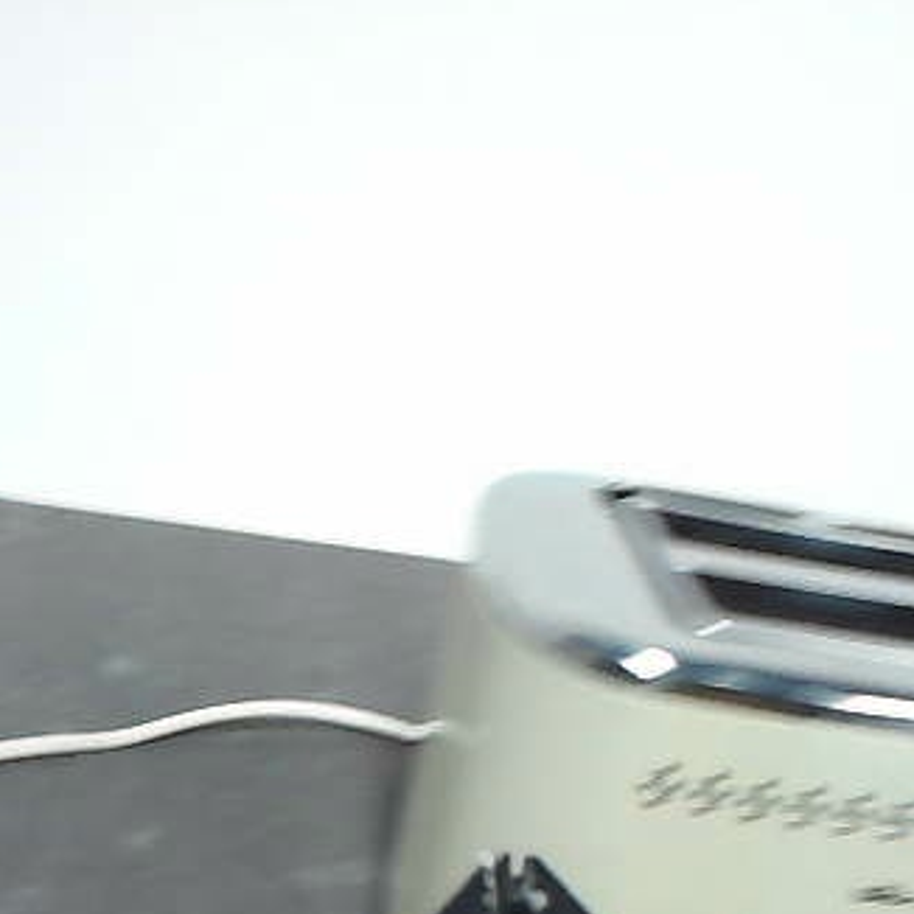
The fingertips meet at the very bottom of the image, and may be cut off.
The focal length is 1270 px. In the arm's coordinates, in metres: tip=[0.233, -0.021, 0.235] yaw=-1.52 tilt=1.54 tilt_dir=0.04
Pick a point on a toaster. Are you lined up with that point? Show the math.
Toaster: at (856, 839)
Going straight down, the gripper lands: below the image
Error right in the image ≈ 0.111 m
Error up in the image ≈ 0.181 m
Image right, in the arm's axes = (cos(yaw), sin(yaw)) = (cos(-1.52), sin(-1.52)) = (0.051, -0.999)
Image up, in the arm's axes = (-sin(yaw), cos(yaw)) = (0.999, 0.051)
Move = error right × image right + error up × image up = 0.111 × (0.051, -0.999) + 0.181 × (0.999, 0.051) = (0.186, -0.102) m
Goal = tip + move = (0.233, -0.021) + (0.186, -0.102) = (0.419, -0.123) m
Length of the move = √(0.186² + (-0.102)²) = 0.212 m
Lined up (within 0.02 m)? 0.212 ≥ 0.02, so no
